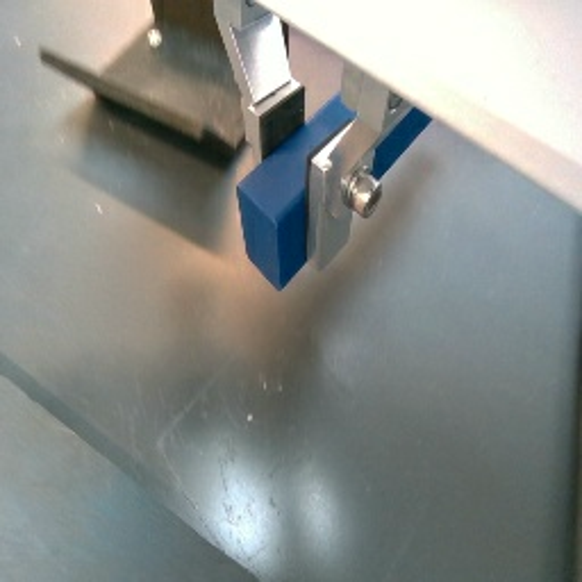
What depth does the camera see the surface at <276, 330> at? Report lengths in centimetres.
17.9 cm
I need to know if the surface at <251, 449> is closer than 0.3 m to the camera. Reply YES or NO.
YES
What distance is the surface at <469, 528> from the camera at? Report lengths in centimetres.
14.2 cm
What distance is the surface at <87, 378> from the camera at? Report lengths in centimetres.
16.8 cm
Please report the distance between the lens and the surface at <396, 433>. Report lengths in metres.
0.158 m
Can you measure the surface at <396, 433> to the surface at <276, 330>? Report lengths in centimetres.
6.7 cm
